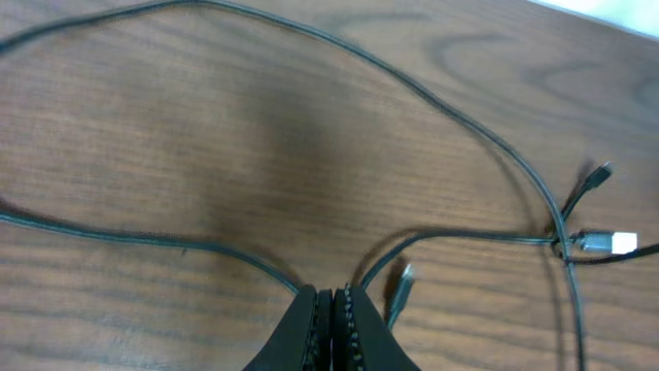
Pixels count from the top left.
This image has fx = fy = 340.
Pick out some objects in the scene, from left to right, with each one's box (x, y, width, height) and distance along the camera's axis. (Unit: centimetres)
1. black cable: [0, 205, 299, 90], 16.2 cm
2. black cable: [360, 229, 196, 59], 23.9 cm
3. black cable: [561, 163, 51, 58], 28.5 cm
4. black cable: [569, 243, 90, 22], 27.2 cm
5. white cable connector: [577, 231, 60, 24], 23.6 cm
6. black USB connector: [583, 162, 30, 29], 28.5 cm

